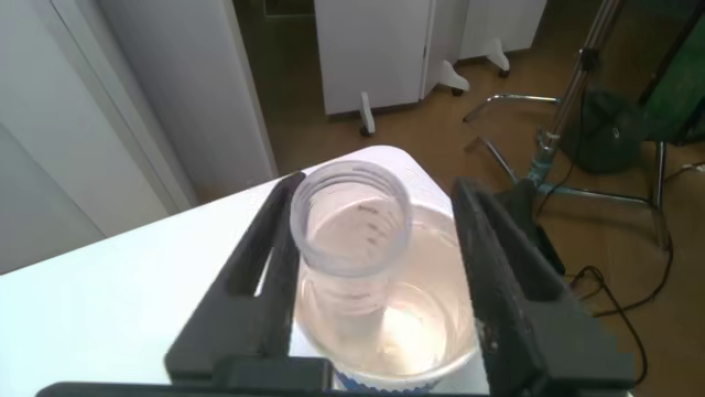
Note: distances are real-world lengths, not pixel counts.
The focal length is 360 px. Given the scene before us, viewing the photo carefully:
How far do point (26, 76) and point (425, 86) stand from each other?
1234 millimetres

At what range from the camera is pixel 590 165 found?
120.1 centimetres

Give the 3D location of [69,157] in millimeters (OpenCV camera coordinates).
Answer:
(-637, -104, 804)

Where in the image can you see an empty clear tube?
[351,238]

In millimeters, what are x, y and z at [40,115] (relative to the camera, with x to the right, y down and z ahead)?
(-629, -178, 718)

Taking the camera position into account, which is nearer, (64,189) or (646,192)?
(64,189)

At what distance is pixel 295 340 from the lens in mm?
207

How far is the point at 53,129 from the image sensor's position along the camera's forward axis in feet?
2.449

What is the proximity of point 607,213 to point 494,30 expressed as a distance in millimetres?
1015

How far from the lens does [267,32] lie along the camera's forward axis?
2031mm

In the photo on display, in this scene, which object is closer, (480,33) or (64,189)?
(64,189)

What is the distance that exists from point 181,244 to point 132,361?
0.079 m

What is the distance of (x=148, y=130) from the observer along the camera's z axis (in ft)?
2.486

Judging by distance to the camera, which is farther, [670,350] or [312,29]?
[312,29]

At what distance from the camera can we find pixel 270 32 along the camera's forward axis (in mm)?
2030

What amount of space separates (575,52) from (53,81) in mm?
2108

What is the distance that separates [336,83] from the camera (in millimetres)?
1365

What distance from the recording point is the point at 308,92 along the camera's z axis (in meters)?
1.645
